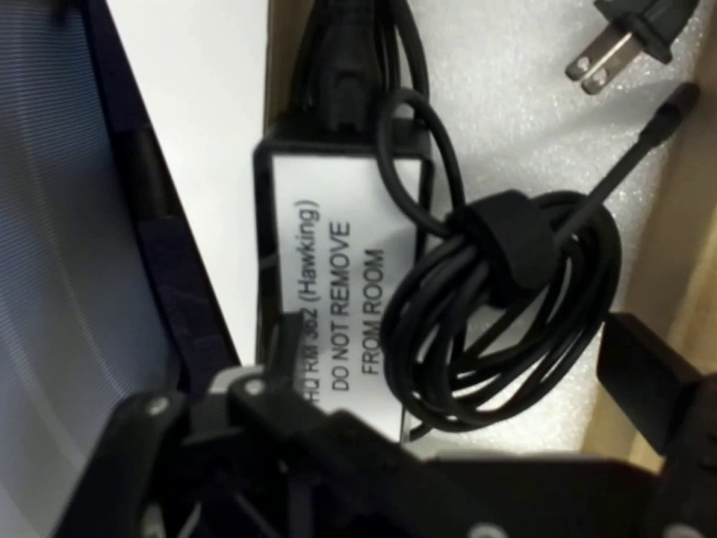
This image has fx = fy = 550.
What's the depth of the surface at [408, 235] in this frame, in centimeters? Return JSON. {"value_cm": 14.1}
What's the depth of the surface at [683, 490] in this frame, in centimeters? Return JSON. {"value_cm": 7.8}
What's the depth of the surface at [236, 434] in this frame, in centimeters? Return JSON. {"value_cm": 11.0}
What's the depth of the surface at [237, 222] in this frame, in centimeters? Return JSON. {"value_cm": 22.3}
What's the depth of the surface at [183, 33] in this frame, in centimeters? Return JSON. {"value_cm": 20.0}
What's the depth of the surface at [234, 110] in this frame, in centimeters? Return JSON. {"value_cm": 20.7}
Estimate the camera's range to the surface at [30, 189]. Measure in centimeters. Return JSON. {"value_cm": 38.1}
